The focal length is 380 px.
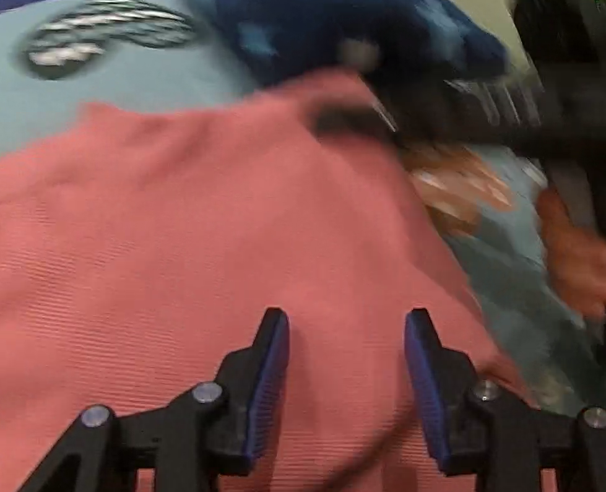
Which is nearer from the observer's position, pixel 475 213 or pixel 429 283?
pixel 429 283

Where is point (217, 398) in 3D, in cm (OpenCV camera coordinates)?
(-2.0, 3.5, 8.1)

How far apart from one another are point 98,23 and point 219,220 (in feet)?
0.656

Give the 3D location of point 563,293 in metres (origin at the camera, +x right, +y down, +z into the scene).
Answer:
(0.123, 0.024, 0.149)

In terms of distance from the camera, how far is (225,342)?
5.16 inches

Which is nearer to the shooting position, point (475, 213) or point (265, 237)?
point (265, 237)

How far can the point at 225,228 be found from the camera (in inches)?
6.28

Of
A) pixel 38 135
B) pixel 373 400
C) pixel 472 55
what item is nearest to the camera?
pixel 373 400

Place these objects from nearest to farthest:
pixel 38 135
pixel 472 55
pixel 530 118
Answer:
pixel 530 118, pixel 38 135, pixel 472 55

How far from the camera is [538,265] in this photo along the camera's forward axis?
0.252 meters

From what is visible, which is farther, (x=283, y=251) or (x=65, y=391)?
(x=283, y=251)

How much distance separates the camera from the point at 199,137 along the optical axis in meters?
0.179

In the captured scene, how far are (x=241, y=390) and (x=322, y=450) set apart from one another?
48mm

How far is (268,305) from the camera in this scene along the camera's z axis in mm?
143

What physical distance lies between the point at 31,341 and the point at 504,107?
17.9cm

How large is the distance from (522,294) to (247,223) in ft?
0.611

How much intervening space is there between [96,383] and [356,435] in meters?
0.091

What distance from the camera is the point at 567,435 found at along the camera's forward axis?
62mm

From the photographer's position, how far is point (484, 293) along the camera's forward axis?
0.210 m

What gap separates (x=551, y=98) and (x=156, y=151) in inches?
6.44

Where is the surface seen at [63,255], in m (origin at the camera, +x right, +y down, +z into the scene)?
(-0.095, 0.005, 0.129)

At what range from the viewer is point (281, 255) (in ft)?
0.514

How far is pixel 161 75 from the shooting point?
0.686ft
